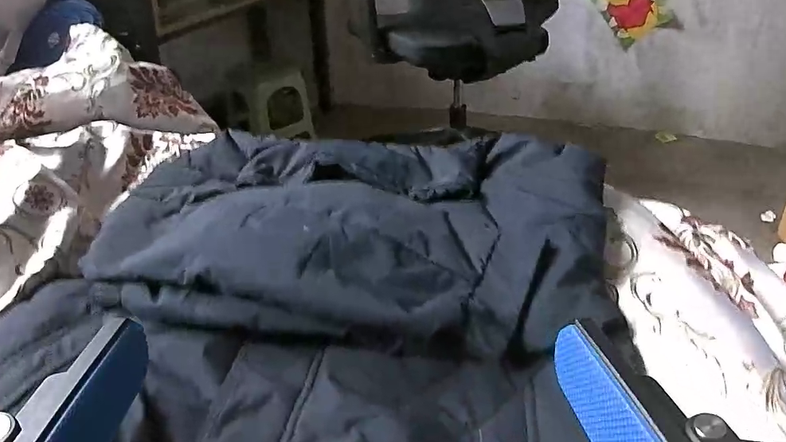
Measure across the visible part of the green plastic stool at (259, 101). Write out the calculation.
Real size ≈ 29.2 cm
Edges: (228, 101), (308, 101)
Size in the image = 308 - 228 = 80 px
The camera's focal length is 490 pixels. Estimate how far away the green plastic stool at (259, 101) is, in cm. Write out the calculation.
Depth = focal length · real size / size in the image = 490 · 29.2 / 80 = 178.8 cm
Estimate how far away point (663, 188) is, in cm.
139.9
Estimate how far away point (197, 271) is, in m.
0.358
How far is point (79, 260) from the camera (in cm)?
46.7
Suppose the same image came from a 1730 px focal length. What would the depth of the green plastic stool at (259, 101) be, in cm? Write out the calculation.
Depth = focal length · real size / size in the image = 1730 · 29.2 / 80 = 631.5 cm
